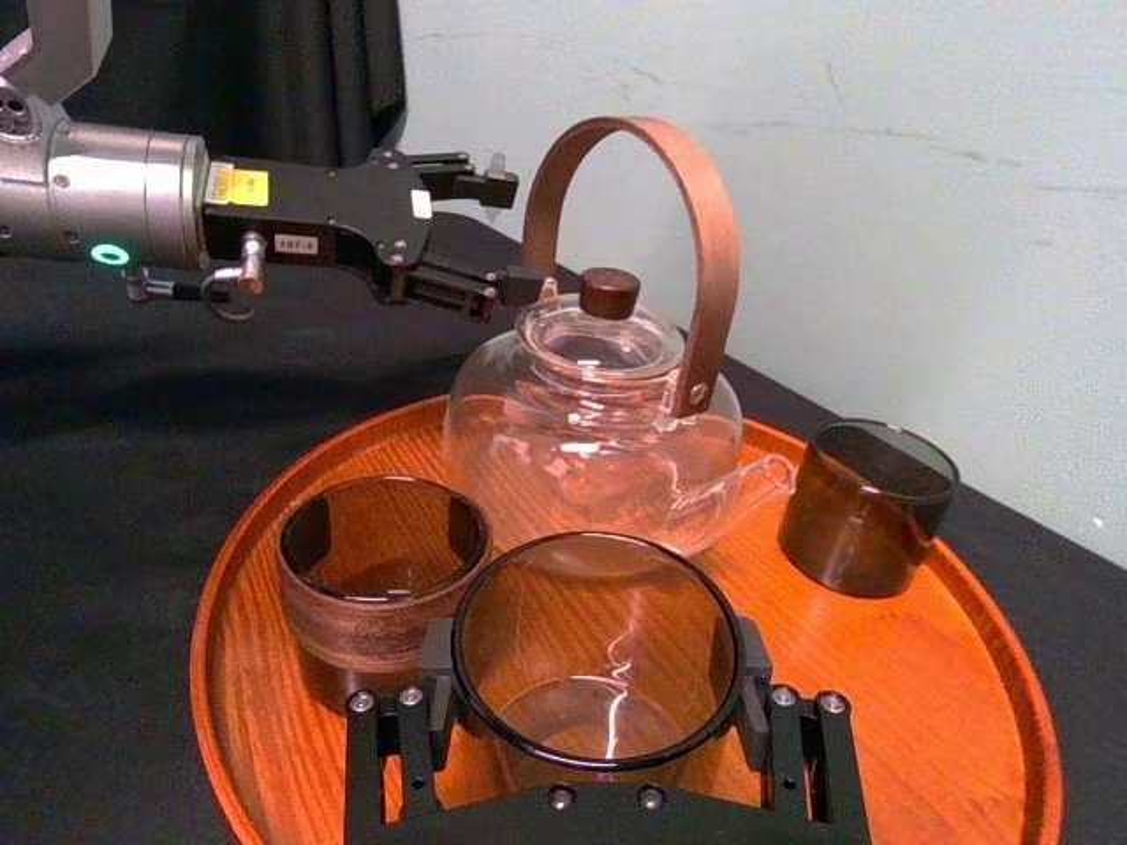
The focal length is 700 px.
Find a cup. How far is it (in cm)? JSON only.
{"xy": [874, 492], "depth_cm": 29.7}
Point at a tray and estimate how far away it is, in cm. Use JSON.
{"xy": [953, 726], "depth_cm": 26.4}
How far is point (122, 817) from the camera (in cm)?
20.9
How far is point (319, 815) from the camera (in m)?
0.210
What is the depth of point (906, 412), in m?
0.465
